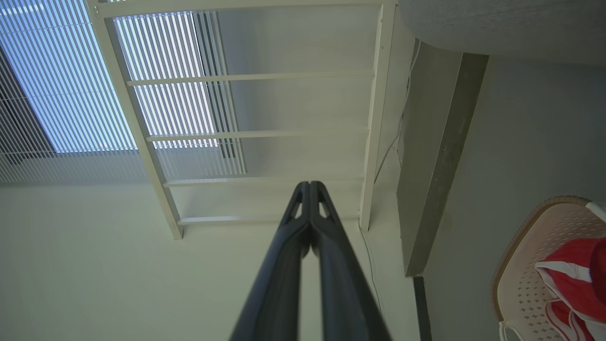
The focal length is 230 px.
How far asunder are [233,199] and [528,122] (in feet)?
3.503

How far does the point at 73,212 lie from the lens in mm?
1158

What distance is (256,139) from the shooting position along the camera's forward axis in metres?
1.099

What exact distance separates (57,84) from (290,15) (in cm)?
113.4

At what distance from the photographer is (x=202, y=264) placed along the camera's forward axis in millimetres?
1034

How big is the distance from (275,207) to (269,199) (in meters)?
0.046

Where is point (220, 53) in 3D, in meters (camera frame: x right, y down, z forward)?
(-0.292, -0.415, 0.807)

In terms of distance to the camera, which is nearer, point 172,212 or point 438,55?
point 438,55

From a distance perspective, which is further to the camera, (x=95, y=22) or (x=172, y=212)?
(x=172, y=212)

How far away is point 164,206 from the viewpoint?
995mm

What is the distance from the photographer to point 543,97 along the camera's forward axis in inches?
17.49

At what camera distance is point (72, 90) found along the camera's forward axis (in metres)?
1.038

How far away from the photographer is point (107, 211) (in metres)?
1.152

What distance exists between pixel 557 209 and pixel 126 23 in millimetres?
1182

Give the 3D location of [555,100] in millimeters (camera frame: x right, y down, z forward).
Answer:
(488, -136, 423)

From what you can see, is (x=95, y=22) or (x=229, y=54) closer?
(x=95, y=22)

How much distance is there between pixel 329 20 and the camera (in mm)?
856

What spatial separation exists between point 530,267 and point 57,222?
1842mm

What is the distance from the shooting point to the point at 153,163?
0.897 metres

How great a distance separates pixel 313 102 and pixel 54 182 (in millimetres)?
1490

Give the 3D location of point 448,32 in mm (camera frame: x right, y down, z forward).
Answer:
(183, -174, 283)
